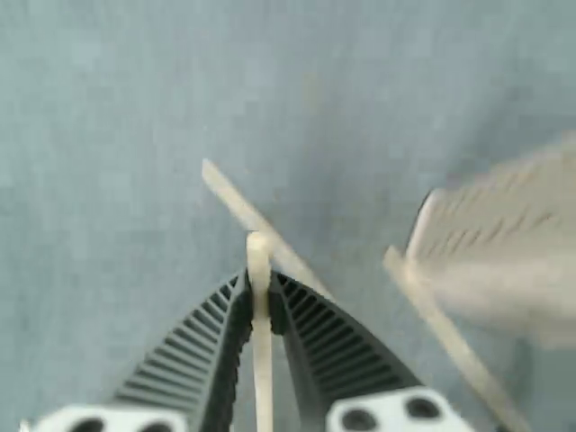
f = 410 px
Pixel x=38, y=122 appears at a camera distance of 27.3cm.
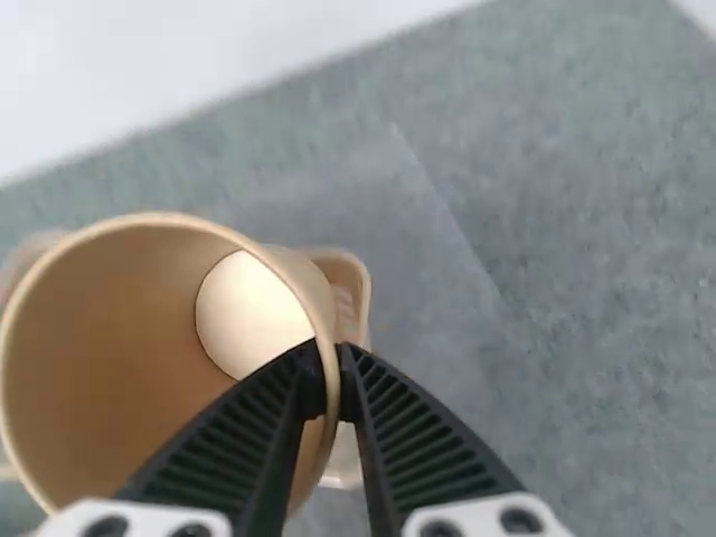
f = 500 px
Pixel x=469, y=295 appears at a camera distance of 36.1cm.
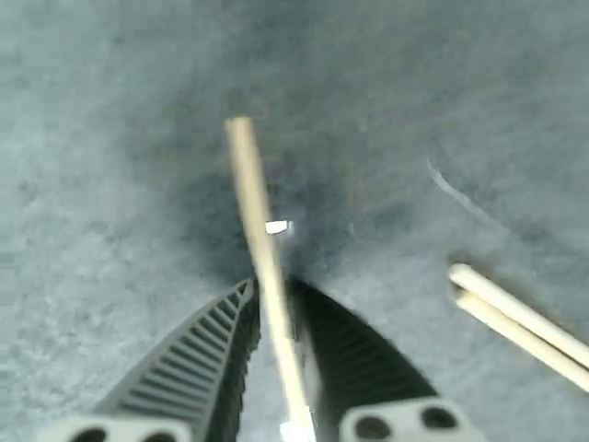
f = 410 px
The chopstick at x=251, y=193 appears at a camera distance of 9.2cm.
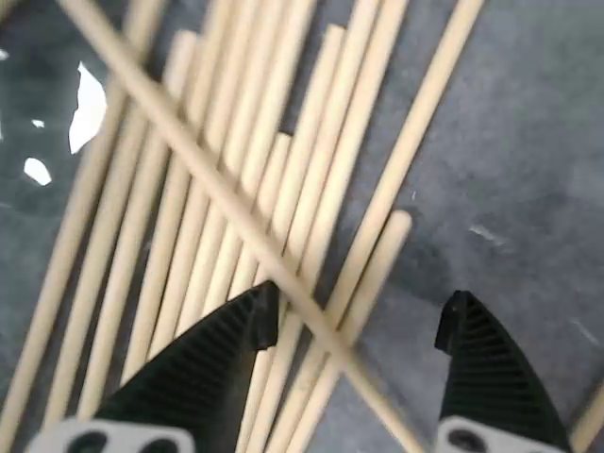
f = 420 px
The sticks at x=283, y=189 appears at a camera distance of 11.6cm.
